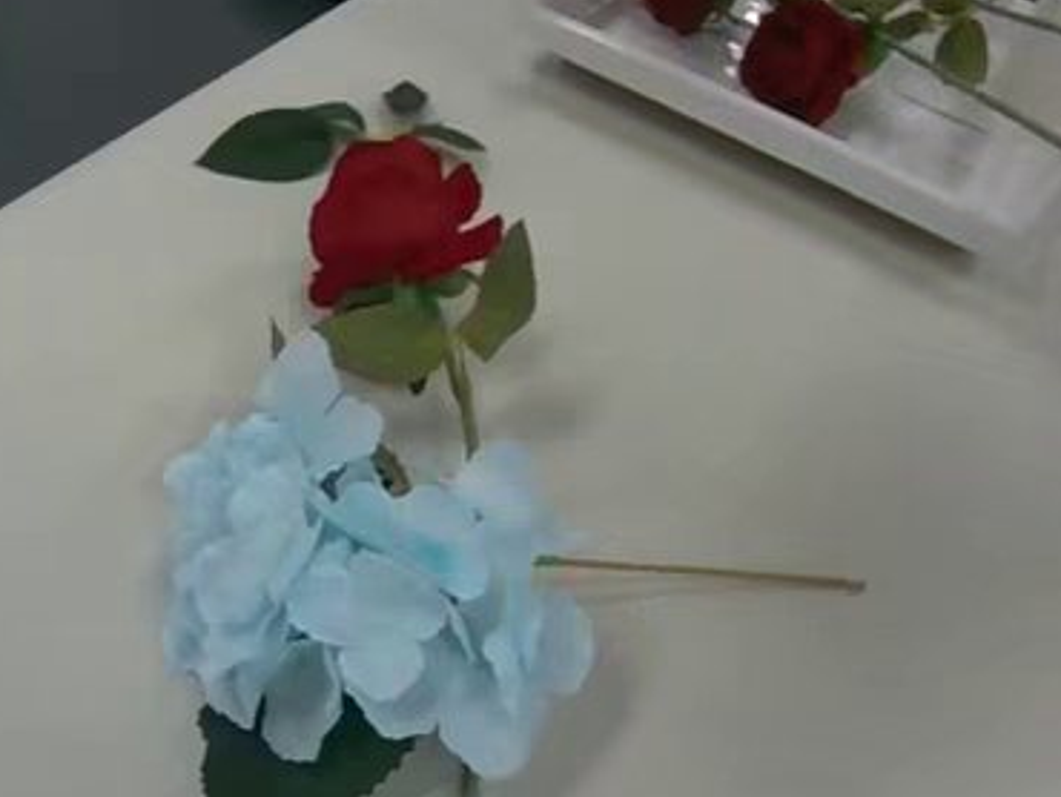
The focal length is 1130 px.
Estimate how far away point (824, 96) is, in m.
0.703
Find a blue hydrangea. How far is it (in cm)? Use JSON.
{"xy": [288, 569], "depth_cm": 34.7}
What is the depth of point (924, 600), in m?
0.487
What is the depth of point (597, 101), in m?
0.713
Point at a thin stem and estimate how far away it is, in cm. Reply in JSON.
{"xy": [919, 58], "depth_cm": 71.2}
